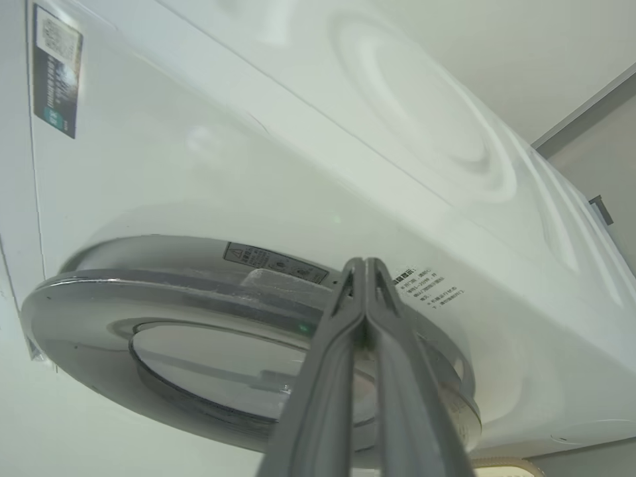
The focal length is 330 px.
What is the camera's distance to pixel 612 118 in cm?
51.1

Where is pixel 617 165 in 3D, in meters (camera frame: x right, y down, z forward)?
(0.579, -0.142, 0.564)

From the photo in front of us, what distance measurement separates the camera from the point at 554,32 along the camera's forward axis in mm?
455

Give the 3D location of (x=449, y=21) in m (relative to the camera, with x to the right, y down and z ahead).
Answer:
(0.207, -0.345, 0.490)

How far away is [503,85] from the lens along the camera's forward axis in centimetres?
53.0

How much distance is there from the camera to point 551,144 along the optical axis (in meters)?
0.574

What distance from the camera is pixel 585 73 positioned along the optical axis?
0.479 metres

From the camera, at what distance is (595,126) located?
53.0 cm

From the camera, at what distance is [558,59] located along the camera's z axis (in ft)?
1.566

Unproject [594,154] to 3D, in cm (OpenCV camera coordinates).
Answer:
(52.6, -16.0, 56.2)

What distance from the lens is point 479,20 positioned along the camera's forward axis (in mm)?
477

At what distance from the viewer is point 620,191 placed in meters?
0.559
